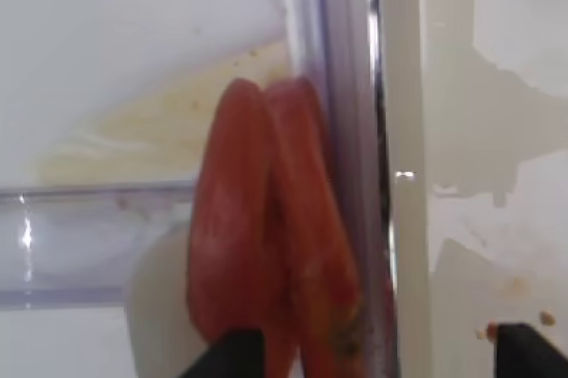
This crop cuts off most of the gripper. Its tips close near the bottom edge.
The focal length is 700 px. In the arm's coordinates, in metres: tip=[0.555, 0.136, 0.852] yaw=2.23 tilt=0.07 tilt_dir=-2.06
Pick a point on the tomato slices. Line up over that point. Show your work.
Tomato slices: at (291, 336)
Going straight down, the gripper lands at: (384, 241)
Error right in the picture: about -0.021 m
Error up in the picture: about -0.008 m
Picture right, in the arm's axes = (cos(yaw), sin(yaw)) = (cos(2.23), sin(2.23)) = (-0.612, 0.790)
Picture up, in the arm's axes = (-sin(yaw), cos(yaw)) = (-0.790, -0.612)
Move = error right * picture right + error up * picture up = -0.021 * (-0.612, 0.790) + (-0.008) * (-0.790, -0.612) = (0.019, -0.012) m
New position = tip + move = (0.555, 0.136) + (0.019, -0.012) = (0.574, 0.124) m
Length of the move = sqrt(0.019^2 + (-0.012)^2) = 0.022 m
Lined up before moving (within 0.02 m)? 0.022 >= 0.02, so no
